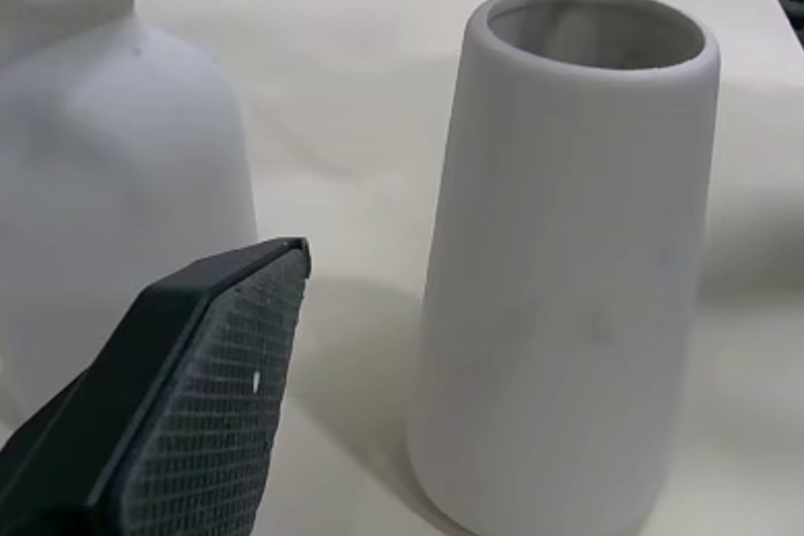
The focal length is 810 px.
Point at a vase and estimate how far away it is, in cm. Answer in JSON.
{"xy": [570, 225], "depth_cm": 17.7}
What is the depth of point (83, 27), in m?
0.19
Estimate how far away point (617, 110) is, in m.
0.17
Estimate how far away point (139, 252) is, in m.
0.21
